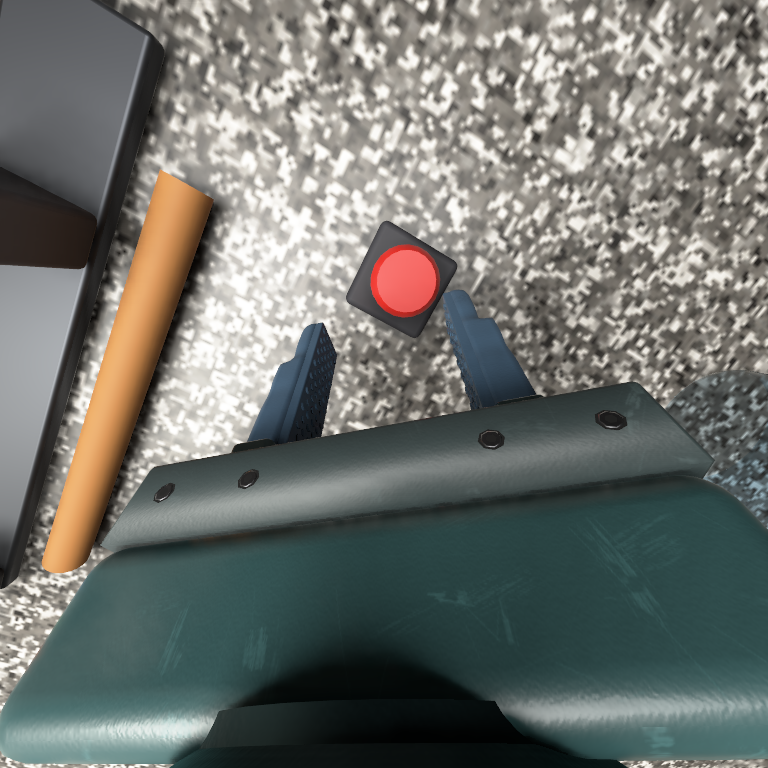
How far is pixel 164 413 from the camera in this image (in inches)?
8.08

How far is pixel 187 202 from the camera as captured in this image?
15.2 cm

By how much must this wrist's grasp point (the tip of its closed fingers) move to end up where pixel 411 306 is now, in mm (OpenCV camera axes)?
(13, -12, 13)

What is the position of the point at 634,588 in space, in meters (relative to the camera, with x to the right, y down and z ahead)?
(0.030, 0.024, 0.037)

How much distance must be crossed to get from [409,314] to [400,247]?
1.30 inches

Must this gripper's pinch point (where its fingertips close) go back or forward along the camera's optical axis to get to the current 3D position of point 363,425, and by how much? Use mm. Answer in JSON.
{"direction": "forward", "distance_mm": 65}

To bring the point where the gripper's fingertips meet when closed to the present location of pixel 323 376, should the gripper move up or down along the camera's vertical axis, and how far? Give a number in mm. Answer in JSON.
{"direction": "down", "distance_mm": 24}

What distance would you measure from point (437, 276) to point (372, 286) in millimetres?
34

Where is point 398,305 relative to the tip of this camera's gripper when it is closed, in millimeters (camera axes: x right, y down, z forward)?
(6, -13, 12)

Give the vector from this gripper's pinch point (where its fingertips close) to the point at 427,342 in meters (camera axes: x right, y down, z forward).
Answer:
(0.027, 0.001, 0.050)

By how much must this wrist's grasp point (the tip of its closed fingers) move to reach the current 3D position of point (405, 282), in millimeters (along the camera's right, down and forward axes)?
(10, -24, 9)

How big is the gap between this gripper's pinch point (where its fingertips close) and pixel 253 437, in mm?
81

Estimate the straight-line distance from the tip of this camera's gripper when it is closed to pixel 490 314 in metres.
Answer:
0.08

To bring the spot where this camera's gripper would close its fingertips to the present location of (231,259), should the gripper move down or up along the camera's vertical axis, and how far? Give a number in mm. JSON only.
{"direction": "up", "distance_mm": 44}

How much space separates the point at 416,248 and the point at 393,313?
0.03m

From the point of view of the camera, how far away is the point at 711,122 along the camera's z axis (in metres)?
0.17

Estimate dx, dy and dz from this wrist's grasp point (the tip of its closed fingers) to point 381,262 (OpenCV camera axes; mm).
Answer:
(-2, -33, 6)

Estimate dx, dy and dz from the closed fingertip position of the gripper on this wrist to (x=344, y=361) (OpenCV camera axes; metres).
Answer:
(-0.026, 0.013, 0.051)

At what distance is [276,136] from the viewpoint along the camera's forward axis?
164 millimetres

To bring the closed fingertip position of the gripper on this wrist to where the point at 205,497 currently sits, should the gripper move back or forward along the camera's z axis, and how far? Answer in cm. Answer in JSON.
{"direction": "back", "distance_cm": 8.4}
